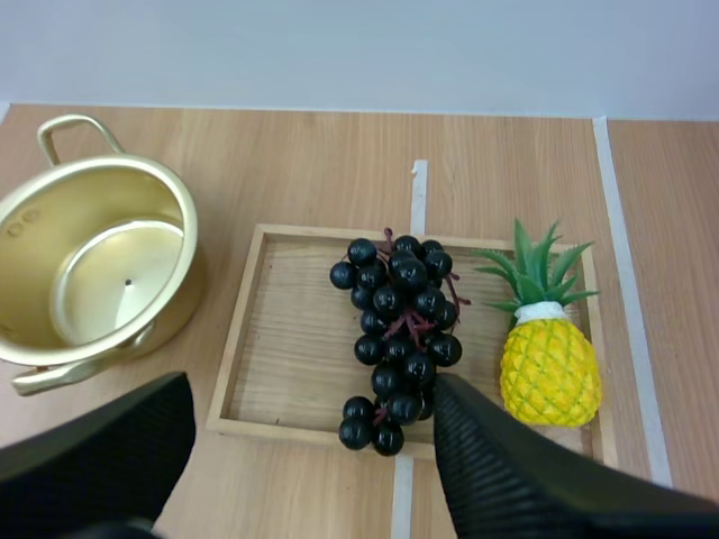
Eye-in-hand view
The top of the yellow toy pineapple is 68 millimetres above the table.
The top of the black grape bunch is 70 millimetres above the table.
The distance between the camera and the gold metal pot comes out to 369 millimetres.
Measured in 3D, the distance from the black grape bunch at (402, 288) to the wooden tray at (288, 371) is 108 millimetres.
